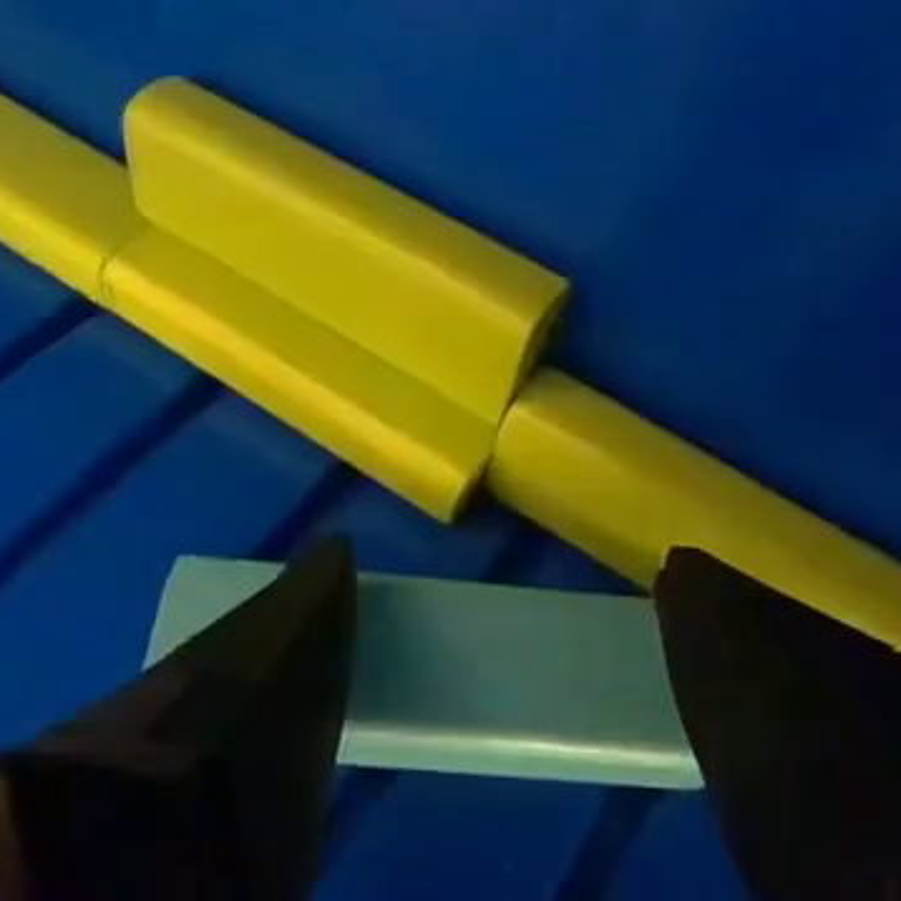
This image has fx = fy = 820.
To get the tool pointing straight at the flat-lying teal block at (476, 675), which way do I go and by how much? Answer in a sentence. Move 0.005 m left and 0.010 m down to align with the flat-lying teal block at (476, 675).
